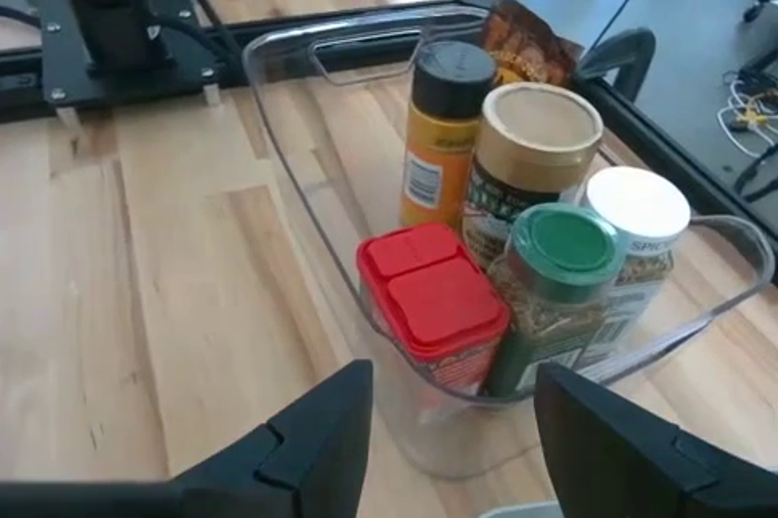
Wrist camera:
- the white-lidded jar at x=632, y=197 lateral offset from jaws (m; count right as positive): 0.08
- the tan-lidded jar at x=539, y=137 L/R: right
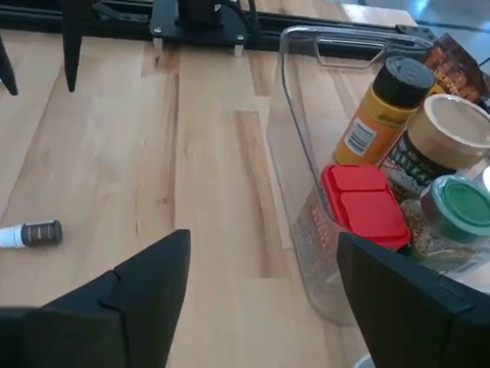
- the green-lidded jar at x=453, y=216 lateral offset from jaws (m; count right as positive): 0.11
- the tan-lidded jar at x=451, y=136 L/R: right
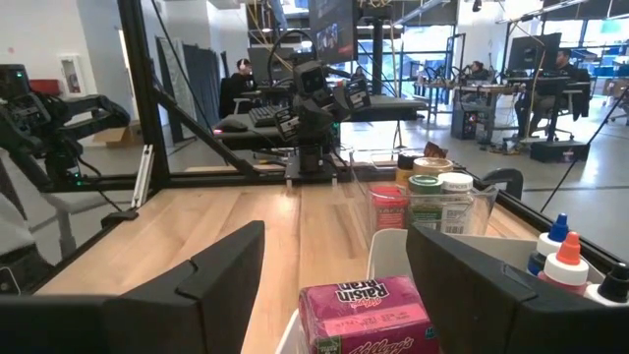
- the green-lidded jar at x=425, y=185 lateral offset from jaws (m; count right as positive): 0.13
- the white cap at x=568, y=274 L/R: right
